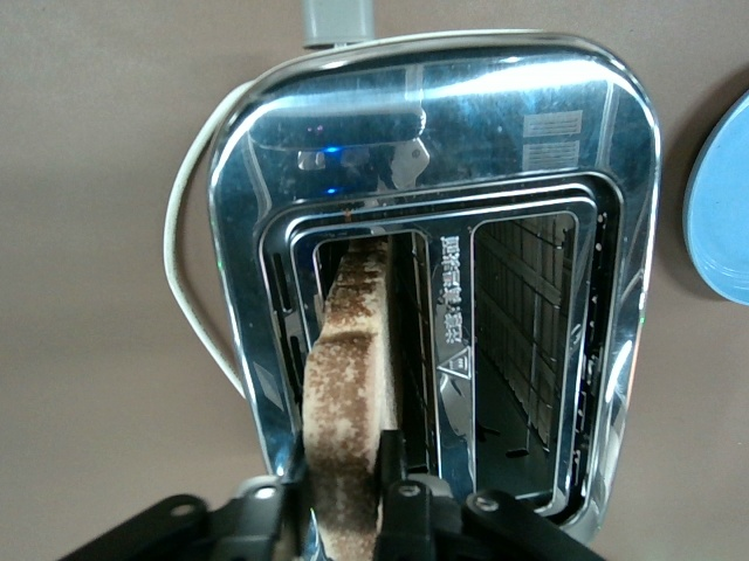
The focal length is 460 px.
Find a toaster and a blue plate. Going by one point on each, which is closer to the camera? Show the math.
Toaster: at (497, 152), depth ≈ 13.8 cm
Blue plate: at (716, 209), depth ≈ 34.8 cm
Comparison: 13.8 < 34.8
Closer: toaster
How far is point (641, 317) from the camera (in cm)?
17.4
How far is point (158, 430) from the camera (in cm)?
37.7
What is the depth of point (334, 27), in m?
0.171
